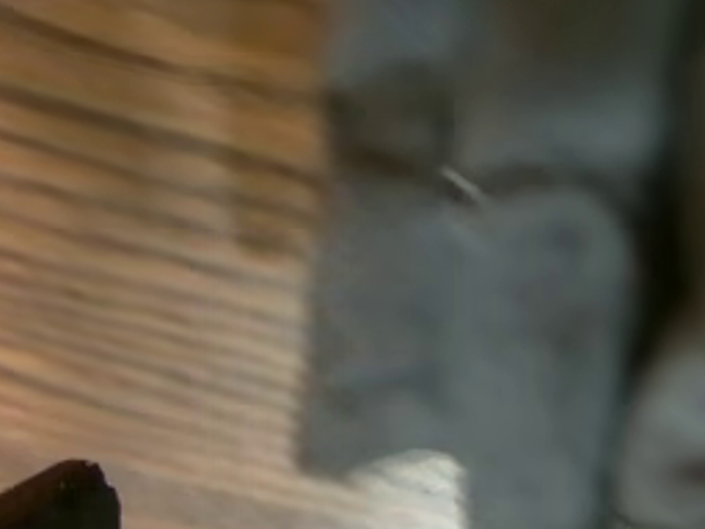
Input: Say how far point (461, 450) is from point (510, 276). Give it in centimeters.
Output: 3.1 cm.
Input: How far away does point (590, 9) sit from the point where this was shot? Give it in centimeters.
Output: 9.4 cm.
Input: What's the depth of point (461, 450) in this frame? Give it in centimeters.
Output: 13.0 cm.
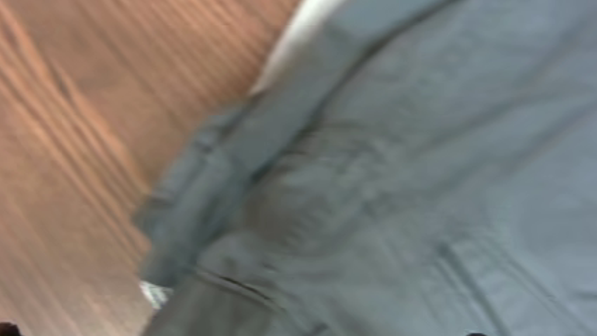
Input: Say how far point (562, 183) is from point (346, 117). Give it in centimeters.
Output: 8.4 cm.
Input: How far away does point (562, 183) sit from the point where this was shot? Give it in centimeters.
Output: 18.2 cm.
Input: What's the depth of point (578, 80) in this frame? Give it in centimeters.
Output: 18.2 cm.
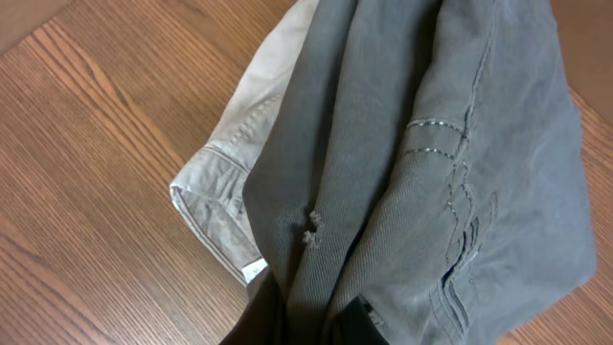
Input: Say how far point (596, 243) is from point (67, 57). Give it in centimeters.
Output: 60.5 cm.
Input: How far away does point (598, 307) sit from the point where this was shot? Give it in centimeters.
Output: 33.1 cm.
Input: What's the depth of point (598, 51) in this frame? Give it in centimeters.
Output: 29.8 cm.
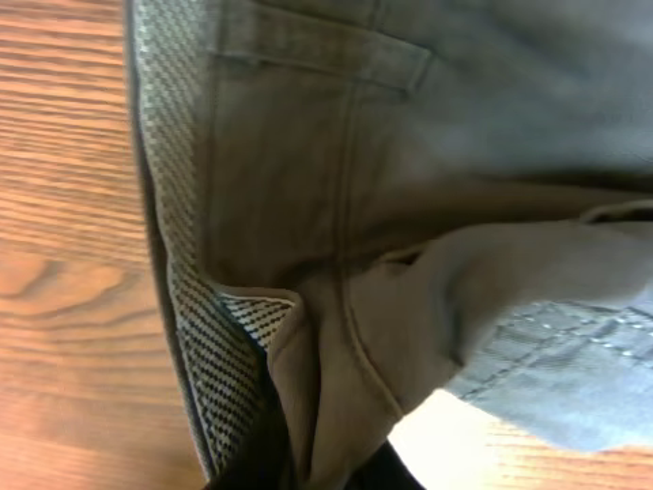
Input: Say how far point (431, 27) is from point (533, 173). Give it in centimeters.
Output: 4.8 cm.
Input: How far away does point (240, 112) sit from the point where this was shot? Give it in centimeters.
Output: 12.4 cm.
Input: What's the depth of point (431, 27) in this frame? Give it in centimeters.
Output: 10.7 cm.
